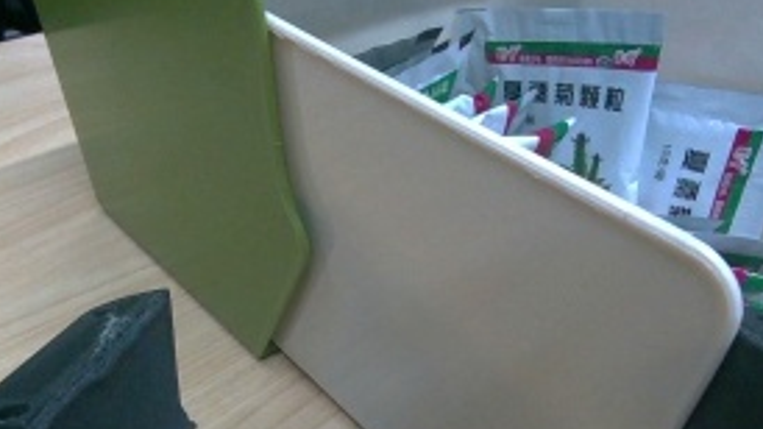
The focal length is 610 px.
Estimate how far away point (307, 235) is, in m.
0.150
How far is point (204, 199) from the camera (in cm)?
17.4
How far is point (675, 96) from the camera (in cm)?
19.1
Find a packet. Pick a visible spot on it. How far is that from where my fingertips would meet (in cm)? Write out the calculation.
Where the fingertips would meet: at (419, 346), depth ≈ 11.4 cm
Packet: at (722, 132), depth ≈ 18.6 cm
Ahead = object depth - fingertip depth = 18.6 - 11.4 = 7.2 cm
Right of the fingertips ≈ 10.0 cm
Down from the fingertips ≈ -6.1 cm
Straight-line distance = √(ahead² + right² + down²) = √(7.2² + 10.0² + (-6.1)²) = 13.7 cm
